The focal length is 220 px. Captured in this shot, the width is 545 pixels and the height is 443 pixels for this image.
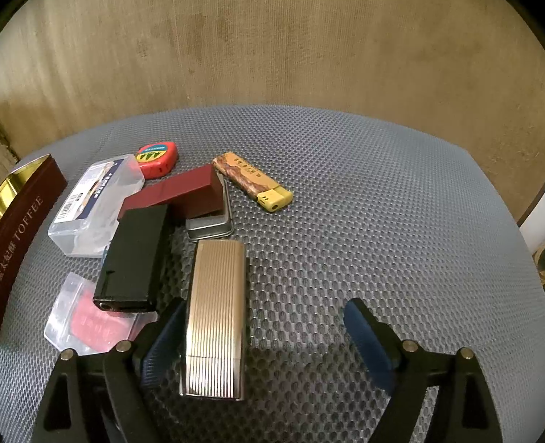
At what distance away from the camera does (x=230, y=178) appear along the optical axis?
0.609 ft

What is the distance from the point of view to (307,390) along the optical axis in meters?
0.092

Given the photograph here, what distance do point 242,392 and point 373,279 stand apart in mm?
107

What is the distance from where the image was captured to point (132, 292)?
86 mm

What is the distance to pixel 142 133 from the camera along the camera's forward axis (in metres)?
0.253

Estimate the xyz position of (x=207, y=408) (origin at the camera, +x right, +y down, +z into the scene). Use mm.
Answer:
(-34, 97, 83)

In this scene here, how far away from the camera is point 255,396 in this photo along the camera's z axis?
9.0cm

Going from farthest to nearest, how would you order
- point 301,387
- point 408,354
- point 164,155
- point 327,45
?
point 327,45 → point 164,155 → point 301,387 → point 408,354

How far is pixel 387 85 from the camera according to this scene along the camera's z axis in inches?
9.90

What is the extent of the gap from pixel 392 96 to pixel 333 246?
0.903ft

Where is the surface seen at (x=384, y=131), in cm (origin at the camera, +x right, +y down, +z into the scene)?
(15.7, -12.8, 26.7)

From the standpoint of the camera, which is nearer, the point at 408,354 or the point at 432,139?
the point at 408,354

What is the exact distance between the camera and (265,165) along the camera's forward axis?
0.205m

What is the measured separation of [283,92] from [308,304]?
283 millimetres

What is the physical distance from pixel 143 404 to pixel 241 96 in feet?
1.126

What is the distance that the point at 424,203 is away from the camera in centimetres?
18.3

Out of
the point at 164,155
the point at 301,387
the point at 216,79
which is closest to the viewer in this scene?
the point at 301,387

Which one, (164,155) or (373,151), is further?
(373,151)

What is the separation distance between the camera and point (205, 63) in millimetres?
245

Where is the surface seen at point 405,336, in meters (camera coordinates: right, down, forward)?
(0.085, 0.071, 0.109)

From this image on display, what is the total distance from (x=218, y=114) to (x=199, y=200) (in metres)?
0.188

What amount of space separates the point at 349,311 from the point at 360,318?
0.042 ft

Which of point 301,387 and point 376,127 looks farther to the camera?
point 376,127
